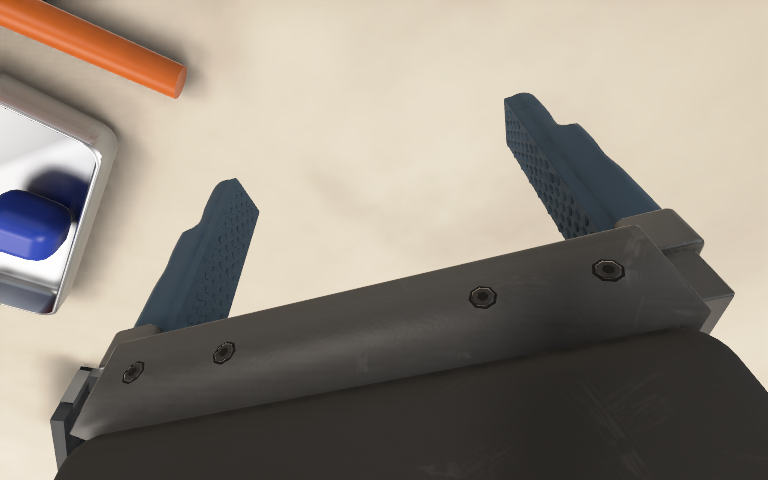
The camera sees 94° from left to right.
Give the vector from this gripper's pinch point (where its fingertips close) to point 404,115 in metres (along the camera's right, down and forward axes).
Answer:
(0.017, -0.034, 0.045)

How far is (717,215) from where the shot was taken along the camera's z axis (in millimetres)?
262

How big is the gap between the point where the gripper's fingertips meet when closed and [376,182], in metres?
0.07

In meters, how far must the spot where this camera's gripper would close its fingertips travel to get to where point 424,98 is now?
0.06

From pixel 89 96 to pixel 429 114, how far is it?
0.17m

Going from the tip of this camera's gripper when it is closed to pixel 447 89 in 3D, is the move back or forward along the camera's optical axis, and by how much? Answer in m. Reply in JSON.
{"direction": "forward", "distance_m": 0.037}

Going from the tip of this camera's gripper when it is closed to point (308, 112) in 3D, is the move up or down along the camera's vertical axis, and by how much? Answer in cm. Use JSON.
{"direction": "up", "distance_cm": 3.4}

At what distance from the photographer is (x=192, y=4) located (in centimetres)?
15.6

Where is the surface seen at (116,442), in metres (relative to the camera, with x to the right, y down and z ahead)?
(-0.047, 0.035, 0.063)

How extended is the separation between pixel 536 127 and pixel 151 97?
0.595 ft

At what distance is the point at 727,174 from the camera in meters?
0.24

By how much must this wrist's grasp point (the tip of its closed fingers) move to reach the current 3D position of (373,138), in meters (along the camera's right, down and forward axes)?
(0.000, -0.024, 0.053)

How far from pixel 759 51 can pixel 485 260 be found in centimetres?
22.9

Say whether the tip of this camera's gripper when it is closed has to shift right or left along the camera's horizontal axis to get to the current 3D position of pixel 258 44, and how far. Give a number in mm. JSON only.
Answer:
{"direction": "left", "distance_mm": 52}

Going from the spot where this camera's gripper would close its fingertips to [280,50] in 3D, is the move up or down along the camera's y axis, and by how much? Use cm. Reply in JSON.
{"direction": "up", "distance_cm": 5.6}

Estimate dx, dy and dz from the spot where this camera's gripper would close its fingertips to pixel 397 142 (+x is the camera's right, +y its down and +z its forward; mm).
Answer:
(14, -22, 56)

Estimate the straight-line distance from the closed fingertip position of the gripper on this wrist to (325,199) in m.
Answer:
0.09

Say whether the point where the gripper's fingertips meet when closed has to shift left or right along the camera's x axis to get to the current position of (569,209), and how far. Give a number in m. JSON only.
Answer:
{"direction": "right", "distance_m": 0.055}

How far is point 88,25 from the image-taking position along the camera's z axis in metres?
0.15

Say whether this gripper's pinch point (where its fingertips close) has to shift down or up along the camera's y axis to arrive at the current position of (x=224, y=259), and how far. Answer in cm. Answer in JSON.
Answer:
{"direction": "down", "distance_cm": 4.0}
